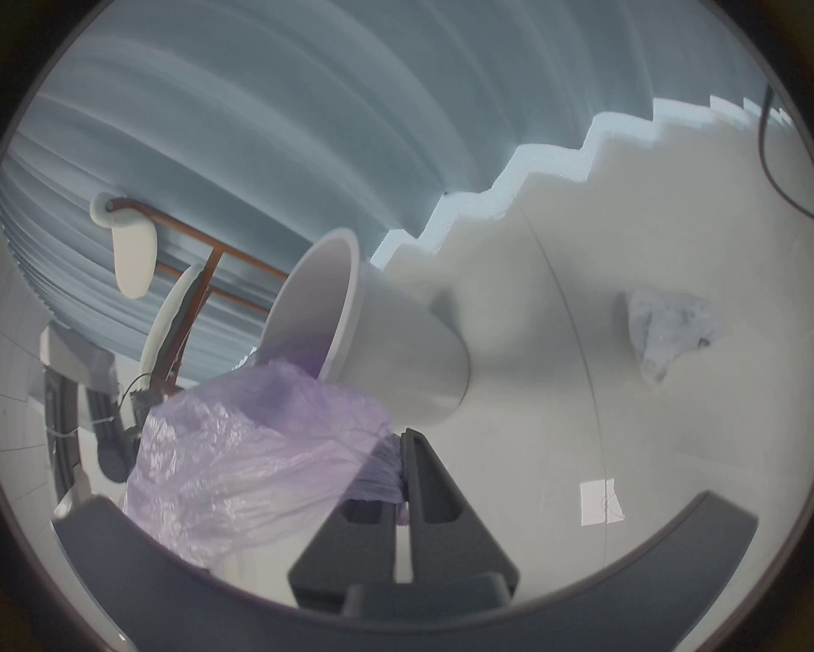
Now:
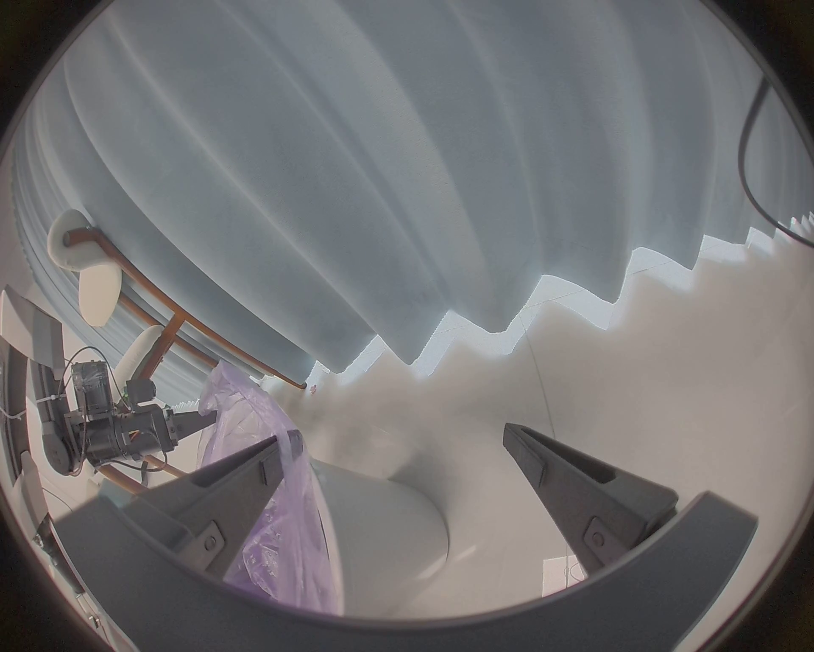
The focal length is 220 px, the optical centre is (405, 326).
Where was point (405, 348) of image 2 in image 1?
[411, 223]
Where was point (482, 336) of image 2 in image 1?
[475, 203]
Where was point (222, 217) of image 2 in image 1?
[250, 153]
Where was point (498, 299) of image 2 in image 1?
[476, 161]
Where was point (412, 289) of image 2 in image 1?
[409, 172]
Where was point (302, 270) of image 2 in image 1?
[320, 183]
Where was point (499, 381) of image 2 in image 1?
[494, 230]
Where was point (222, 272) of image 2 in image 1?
[256, 194]
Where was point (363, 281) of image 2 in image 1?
[368, 166]
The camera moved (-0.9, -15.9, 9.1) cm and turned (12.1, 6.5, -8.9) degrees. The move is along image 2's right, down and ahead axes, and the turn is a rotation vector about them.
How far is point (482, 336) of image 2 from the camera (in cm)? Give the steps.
Match in image 1: (475, 203)
Lens distortion: too large to triangulate
Depth ≈ 39.8 cm
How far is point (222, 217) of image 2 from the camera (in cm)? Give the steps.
Match in image 1: (250, 153)
Lens distortion: too large to triangulate
Depth ≈ 27.2 cm
